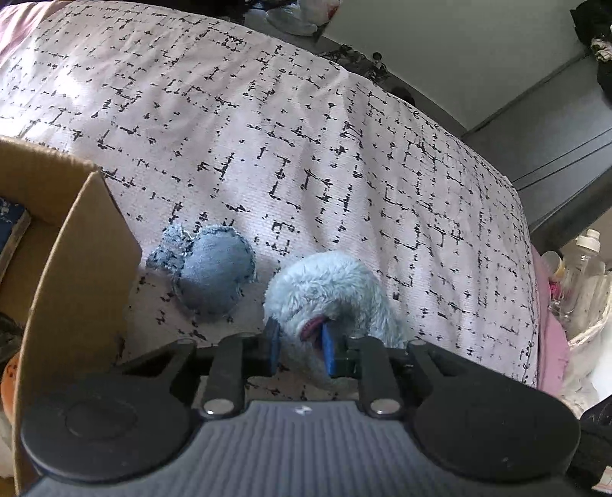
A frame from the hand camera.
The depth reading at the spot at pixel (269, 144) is 0.236 meters.
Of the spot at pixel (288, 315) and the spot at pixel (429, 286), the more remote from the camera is the spot at pixel (429, 286).
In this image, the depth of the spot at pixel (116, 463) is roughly 0.034 meters.
